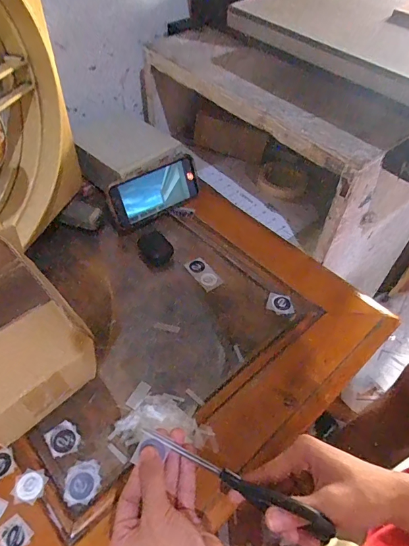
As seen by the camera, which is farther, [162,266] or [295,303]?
[162,266]

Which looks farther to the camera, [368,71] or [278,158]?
[278,158]

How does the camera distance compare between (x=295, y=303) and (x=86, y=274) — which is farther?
(x=86, y=274)

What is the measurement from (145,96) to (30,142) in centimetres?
35.8

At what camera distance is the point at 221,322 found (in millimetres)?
541

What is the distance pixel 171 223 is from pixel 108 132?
0.984 feet

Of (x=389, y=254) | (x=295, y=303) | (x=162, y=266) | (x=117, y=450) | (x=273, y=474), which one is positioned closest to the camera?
(x=273, y=474)

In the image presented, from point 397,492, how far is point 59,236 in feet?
1.85

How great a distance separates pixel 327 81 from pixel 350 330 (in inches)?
13.38

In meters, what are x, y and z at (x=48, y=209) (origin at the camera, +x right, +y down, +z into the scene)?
(-0.245, -0.100, 0.589)

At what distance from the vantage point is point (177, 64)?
67.3 centimetres

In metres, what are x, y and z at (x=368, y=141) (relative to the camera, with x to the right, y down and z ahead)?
(0.222, -0.177, 0.507)

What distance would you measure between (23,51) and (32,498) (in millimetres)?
528

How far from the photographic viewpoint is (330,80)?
19.34 inches

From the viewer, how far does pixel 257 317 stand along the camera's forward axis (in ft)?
1.78

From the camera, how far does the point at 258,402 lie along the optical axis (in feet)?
1.52

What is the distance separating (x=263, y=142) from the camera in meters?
0.74

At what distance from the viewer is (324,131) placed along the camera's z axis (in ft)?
1.71

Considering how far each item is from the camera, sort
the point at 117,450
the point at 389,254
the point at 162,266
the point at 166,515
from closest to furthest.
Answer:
the point at 166,515
the point at 117,450
the point at 162,266
the point at 389,254

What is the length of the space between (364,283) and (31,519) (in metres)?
0.98

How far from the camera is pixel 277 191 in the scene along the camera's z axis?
2.472ft

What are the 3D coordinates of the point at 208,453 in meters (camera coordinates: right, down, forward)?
(0.005, 0.201, 0.419)

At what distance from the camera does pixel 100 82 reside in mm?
765
